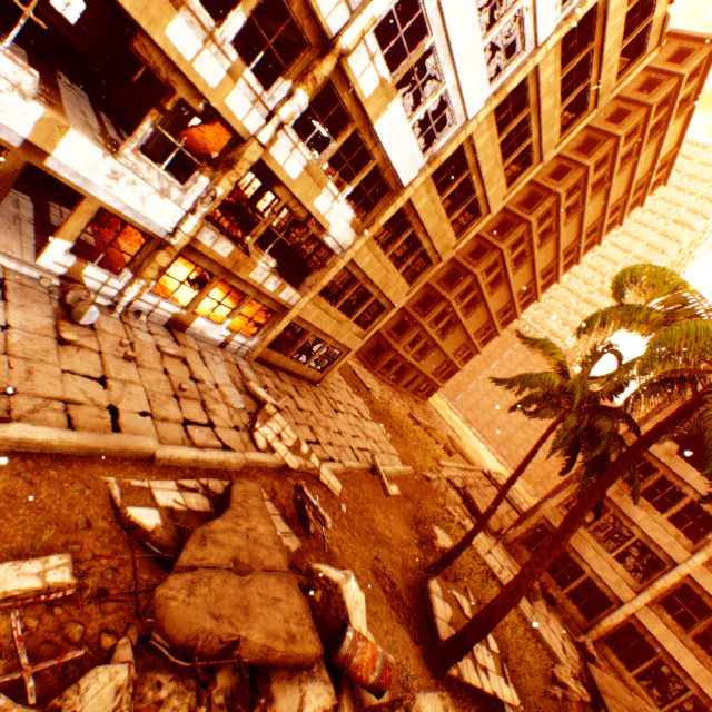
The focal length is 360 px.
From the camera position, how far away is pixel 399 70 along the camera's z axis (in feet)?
32.4

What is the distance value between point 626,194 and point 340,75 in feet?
131

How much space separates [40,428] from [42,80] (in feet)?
27.9

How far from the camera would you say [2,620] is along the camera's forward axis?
3.59m

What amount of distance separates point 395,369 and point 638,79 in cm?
3115

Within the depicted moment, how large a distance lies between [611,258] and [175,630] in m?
88.0

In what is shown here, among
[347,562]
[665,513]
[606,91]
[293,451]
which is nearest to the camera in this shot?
[347,562]

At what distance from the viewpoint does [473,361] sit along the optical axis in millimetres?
68438

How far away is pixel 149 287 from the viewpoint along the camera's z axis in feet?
32.1

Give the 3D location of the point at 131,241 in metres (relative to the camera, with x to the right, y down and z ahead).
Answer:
(-8.40, -4.27, 13.34)

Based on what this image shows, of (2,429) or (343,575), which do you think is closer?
(2,429)

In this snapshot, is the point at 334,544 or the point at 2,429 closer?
the point at 2,429

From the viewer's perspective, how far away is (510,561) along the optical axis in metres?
18.2

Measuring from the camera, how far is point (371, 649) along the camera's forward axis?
5375 millimetres

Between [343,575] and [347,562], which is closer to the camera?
[343,575]

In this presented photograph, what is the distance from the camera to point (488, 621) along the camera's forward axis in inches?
326

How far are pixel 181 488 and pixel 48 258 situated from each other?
633 centimetres

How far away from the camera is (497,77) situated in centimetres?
1180

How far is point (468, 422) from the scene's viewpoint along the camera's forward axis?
65.1 meters

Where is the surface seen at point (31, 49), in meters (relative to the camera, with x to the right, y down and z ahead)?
(-9.04, -8.54, 9.92)

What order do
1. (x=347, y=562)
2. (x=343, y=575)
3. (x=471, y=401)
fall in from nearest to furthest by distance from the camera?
1. (x=343, y=575)
2. (x=347, y=562)
3. (x=471, y=401)

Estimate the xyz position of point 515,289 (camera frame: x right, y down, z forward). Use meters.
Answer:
(16.80, -6.97, 37.47)

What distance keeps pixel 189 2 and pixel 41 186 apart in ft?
26.8
